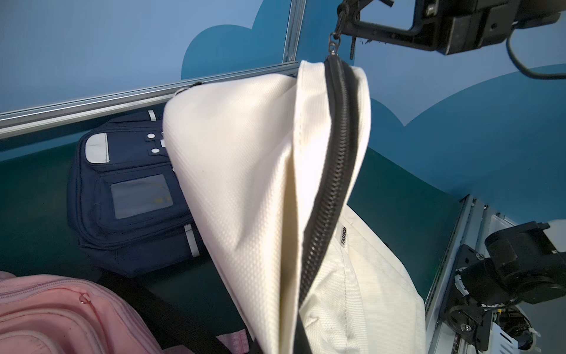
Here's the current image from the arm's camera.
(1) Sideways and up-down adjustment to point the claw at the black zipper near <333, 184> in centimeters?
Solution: right by 2.3 centimeters, up by 5.0 centimeters
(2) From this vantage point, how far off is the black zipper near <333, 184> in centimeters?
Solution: 8.5 centimeters
